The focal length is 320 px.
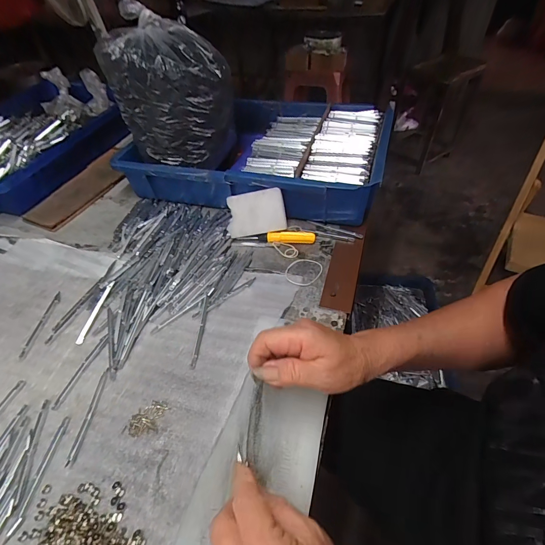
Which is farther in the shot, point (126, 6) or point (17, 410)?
point (126, 6)

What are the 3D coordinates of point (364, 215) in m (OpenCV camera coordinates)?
(0.134, -0.083, 0.474)

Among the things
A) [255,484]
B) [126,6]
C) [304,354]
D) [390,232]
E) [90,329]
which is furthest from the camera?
[390,232]

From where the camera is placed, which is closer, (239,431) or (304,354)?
(304,354)

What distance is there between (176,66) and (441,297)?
105.5 centimetres

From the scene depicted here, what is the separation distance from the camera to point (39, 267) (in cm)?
46.3

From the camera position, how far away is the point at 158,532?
0.25 metres

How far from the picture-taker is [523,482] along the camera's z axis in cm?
19.0

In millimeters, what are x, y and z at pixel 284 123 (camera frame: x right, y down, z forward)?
(24, -282, 614)

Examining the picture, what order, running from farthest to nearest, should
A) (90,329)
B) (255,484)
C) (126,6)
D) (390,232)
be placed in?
(390,232) > (126,6) > (90,329) > (255,484)

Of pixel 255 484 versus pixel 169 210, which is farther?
pixel 169 210

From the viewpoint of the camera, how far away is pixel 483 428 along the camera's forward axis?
0.753 ft

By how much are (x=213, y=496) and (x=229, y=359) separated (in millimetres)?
122

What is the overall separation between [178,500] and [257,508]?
10.3 centimetres

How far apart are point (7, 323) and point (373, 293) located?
0.97 m

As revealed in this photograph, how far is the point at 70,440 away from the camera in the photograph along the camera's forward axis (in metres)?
0.30

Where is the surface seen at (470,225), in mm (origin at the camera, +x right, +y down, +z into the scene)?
(797, -191, 1306)

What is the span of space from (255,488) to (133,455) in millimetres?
137

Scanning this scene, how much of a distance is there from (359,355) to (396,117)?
69.21 inches

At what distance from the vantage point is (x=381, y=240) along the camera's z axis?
128.1 cm

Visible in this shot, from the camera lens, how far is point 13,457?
295 millimetres

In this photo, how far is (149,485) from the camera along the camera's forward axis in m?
0.28

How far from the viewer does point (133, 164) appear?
1.652 ft
